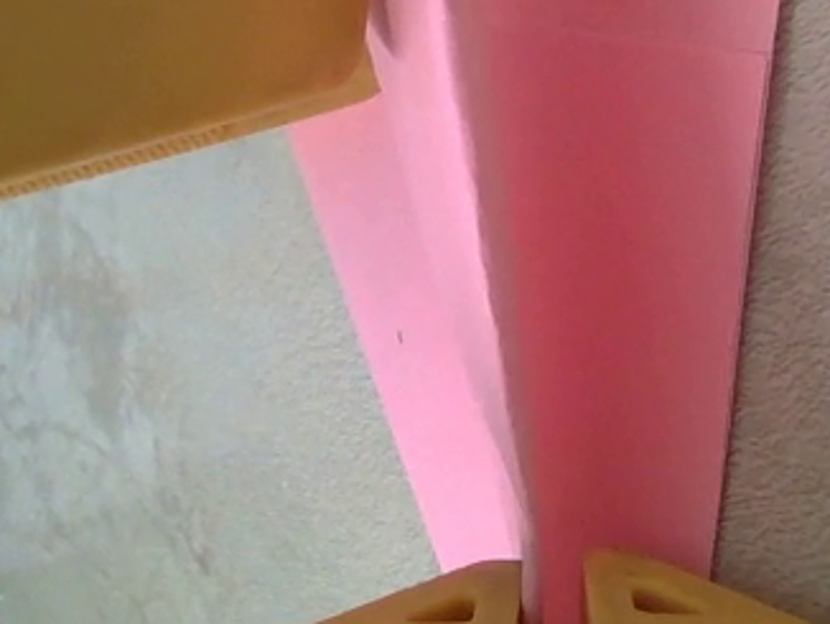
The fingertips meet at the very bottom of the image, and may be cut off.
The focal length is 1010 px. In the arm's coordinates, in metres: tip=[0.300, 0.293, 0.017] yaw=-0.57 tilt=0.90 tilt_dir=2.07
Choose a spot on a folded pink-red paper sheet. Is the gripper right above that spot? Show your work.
Folded pink-red paper sheet: at (609, 16)
Going straight down, the gripper lands at: (559, 600)
Error right in the image: about 0.005 m
Error up in the image: about 0.054 m
Image right, in the arm's axes = (cos(yaw), sin(yaw)) = (cos(-0.57), sin(-0.57)) = (0.842, -0.540)
Image up, in the arm's axes = (-sin(yaw), cos(yaw)) = (0.540, 0.842)
Move = error right * image right + error up * image up = 0.005 * (0.842, -0.540) + 0.054 * (0.540, 0.842) = (0.033, 0.043) m
Goal = tip + move = (0.300, 0.293) + (0.033, 0.043) = (0.333, 0.336) m
Distance to move = sqrt(0.033^2 + 0.043^2) = 0.054 m
Lined up (within 0.02 m)? 0.054 >= 0.02, so no
